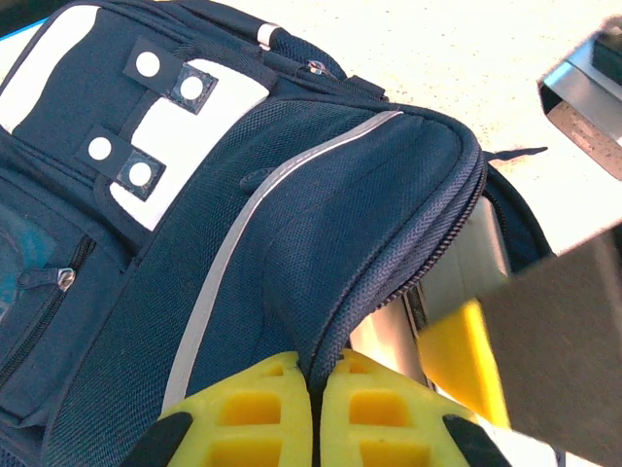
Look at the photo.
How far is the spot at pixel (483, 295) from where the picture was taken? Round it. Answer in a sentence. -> The distance from the camera to the spot at pixel (483, 295) is 12 cm.
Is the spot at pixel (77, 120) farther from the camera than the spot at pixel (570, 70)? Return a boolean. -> true
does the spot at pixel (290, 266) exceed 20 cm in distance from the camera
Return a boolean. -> false
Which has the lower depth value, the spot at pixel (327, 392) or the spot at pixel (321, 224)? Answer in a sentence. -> Weighing the spot at pixel (327, 392) against the spot at pixel (321, 224) for camera distance, the nearer is the spot at pixel (327, 392).
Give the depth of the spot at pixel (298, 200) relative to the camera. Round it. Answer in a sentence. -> The spot at pixel (298, 200) has a depth from the camera of 11 cm.
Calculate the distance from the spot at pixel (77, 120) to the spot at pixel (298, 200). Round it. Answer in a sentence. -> The actual distance between the spot at pixel (77, 120) and the spot at pixel (298, 200) is close to 20 cm.
